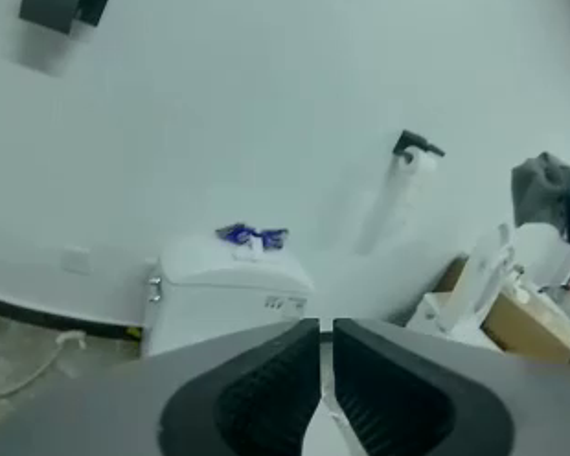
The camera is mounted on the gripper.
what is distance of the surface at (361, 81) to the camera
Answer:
It's 75.2 centimeters away.
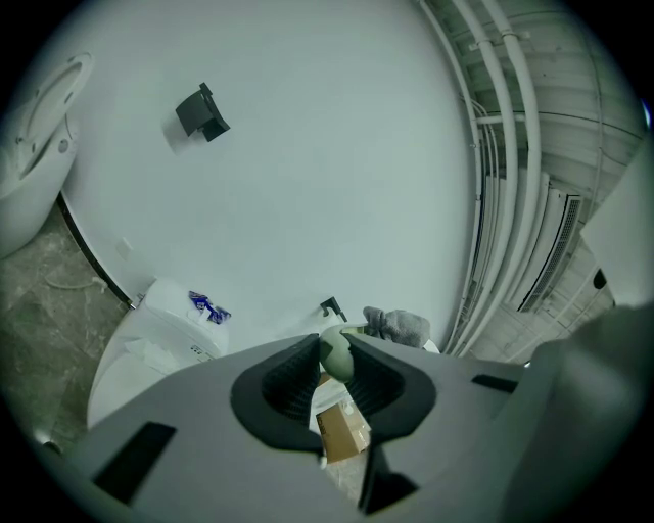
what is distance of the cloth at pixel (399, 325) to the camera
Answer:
It's 18.0 centimeters away.
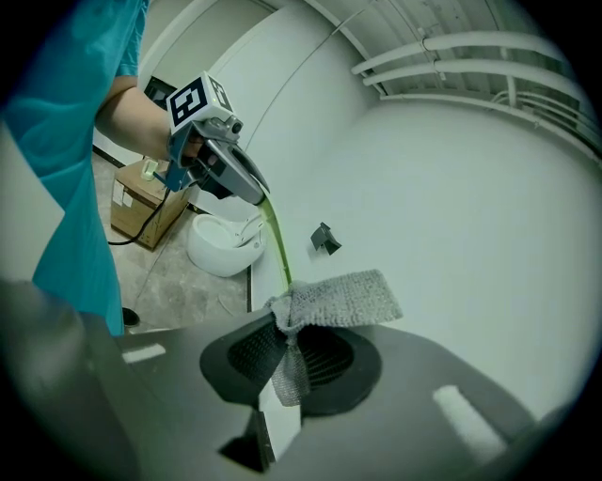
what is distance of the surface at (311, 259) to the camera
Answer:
It's 95.7 centimeters away.
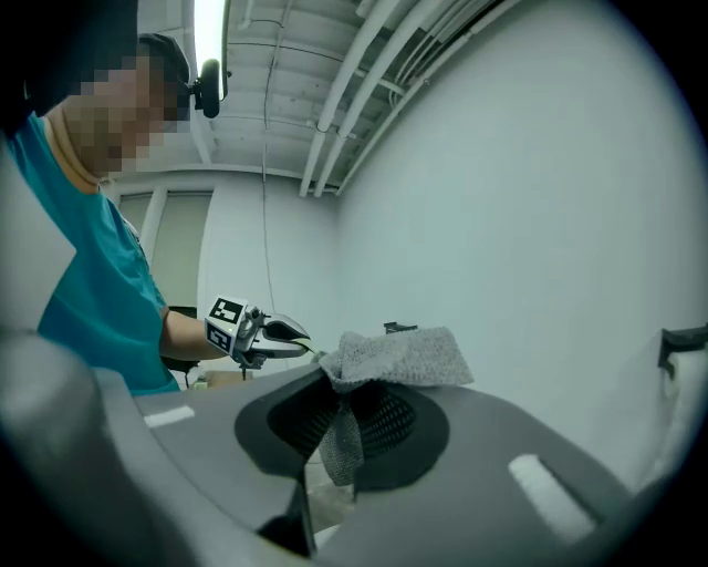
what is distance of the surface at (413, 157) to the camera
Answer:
It's 85.5 centimeters away.
